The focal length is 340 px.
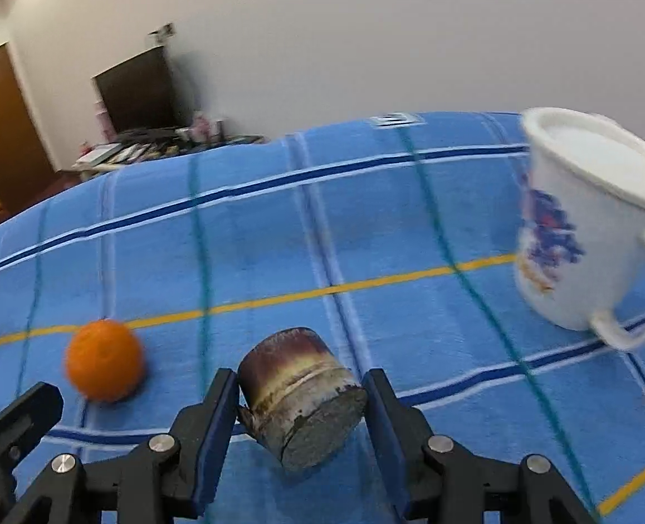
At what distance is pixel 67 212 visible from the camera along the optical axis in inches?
8.92

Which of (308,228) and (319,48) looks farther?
(319,48)

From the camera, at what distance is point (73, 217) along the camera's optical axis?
22.5 cm

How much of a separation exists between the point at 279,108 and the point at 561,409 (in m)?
1.408

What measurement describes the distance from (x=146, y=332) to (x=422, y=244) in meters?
0.180

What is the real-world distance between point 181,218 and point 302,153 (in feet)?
0.304

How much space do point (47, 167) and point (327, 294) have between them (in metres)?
4.536

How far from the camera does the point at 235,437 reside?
13.1 cm

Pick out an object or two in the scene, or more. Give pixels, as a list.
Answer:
- white mug (595, 235)

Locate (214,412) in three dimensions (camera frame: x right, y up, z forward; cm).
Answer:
(-3.1, -4.3, 8.8)

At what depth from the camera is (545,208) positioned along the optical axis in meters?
0.133

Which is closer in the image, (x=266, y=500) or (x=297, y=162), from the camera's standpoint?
(x=266, y=500)

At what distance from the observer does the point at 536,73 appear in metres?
0.737

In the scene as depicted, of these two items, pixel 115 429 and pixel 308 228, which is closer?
pixel 115 429

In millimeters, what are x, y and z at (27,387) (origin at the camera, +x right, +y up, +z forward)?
(-200, -82, 155)

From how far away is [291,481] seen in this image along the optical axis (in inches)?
4.51

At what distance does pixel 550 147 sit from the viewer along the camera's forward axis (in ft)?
0.376

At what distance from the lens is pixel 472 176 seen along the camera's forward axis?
214 mm
